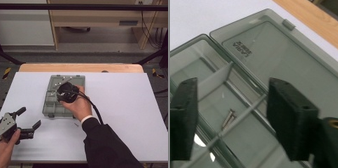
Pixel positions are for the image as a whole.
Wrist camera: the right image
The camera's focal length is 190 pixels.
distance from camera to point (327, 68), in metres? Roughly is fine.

about 0.28 m

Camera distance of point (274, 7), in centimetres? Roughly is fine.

about 32 cm

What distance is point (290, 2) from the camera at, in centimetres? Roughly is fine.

about 38 cm

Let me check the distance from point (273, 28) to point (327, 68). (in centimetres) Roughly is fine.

about 10 cm

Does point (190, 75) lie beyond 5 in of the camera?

yes

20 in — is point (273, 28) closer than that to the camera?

yes

